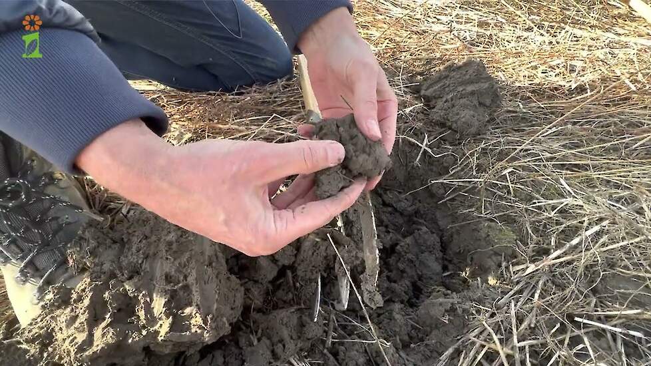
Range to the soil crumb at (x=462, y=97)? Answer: 503 millimeters
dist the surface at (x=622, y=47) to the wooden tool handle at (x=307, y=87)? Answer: 364 millimeters
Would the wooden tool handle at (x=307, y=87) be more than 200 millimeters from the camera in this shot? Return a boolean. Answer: true
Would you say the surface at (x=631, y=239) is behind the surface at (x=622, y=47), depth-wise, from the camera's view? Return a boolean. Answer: false
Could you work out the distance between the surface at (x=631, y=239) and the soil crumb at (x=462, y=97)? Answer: 182 millimeters
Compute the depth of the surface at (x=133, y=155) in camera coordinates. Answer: 293 millimeters
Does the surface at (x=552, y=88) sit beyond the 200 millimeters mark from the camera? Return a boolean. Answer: true
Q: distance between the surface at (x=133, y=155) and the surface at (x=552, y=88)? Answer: 427 millimeters
